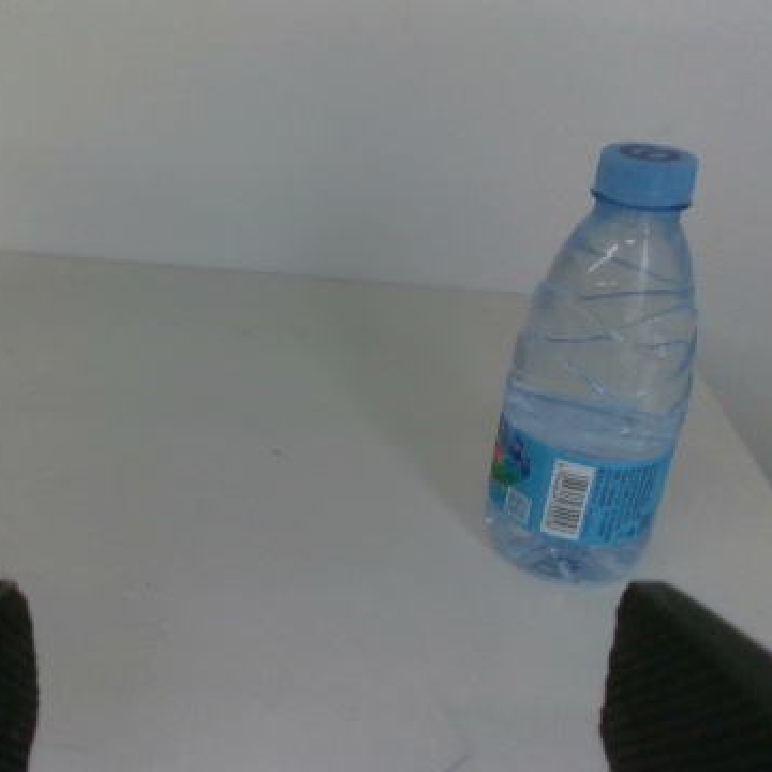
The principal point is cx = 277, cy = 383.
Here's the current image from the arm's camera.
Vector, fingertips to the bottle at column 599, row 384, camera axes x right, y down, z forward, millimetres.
(109, -31, 230)

